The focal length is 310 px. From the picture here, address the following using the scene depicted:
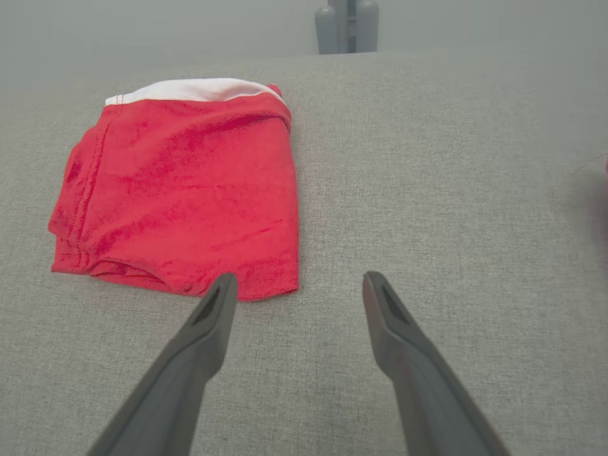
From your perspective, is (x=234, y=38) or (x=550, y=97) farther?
(x=234, y=38)

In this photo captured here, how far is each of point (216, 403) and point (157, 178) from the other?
0.496ft

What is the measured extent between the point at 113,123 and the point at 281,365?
20.7cm

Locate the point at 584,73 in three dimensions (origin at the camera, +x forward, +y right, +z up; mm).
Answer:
(272, 238, 132)

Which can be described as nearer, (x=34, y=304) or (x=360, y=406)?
(x=360, y=406)

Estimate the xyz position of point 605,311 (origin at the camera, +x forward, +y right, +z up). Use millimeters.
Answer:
(173, 171, -47)

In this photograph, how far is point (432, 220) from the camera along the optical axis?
211mm

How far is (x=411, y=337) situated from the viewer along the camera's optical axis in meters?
0.078

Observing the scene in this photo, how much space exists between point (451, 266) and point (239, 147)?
0.161m

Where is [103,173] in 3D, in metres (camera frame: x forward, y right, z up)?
(0.207, -0.133, 0.036)

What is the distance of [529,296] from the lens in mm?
181

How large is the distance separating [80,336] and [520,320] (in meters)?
0.280

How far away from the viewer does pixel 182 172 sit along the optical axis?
8.60 inches

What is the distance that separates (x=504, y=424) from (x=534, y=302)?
7.0 centimetres

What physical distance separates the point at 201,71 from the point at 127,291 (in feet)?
0.840

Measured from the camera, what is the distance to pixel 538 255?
7.57 inches

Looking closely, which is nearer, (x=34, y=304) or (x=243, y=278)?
(x=243, y=278)

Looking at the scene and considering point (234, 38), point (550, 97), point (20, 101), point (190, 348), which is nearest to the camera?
point (190, 348)

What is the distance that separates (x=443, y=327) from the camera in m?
0.178

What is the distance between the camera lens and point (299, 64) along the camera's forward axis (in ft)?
1.083

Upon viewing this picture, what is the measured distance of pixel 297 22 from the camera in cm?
61.1

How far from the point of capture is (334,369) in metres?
0.175

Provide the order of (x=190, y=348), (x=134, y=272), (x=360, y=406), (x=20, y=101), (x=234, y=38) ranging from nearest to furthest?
(x=190, y=348)
(x=360, y=406)
(x=134, y=272)
(x=20, y=101)
(x=234, y=38)
